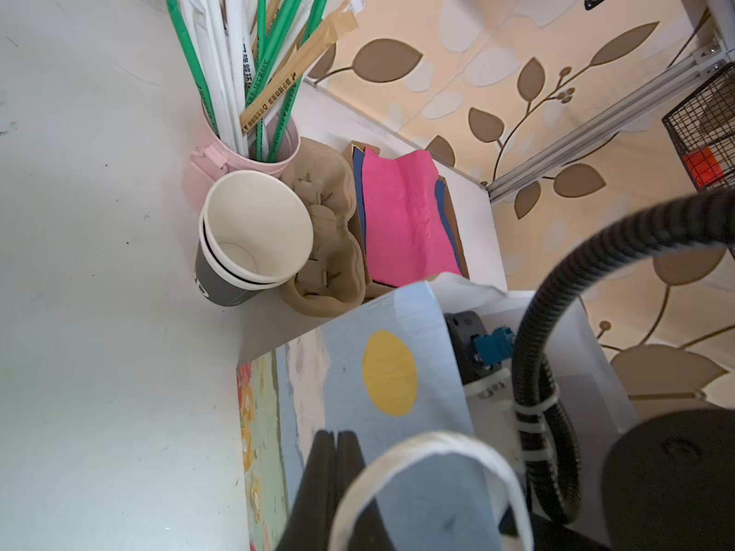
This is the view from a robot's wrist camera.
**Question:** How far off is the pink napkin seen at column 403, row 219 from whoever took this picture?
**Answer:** 46.4 cm

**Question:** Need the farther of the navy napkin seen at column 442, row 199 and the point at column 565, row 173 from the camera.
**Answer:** the point at column 565, row 173

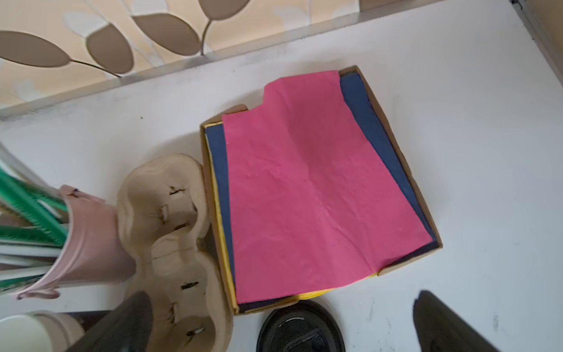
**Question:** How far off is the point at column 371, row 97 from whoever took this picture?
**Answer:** 30.5 cm

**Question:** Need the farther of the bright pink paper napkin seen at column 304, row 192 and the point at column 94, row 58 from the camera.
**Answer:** the point at column 94, row 58

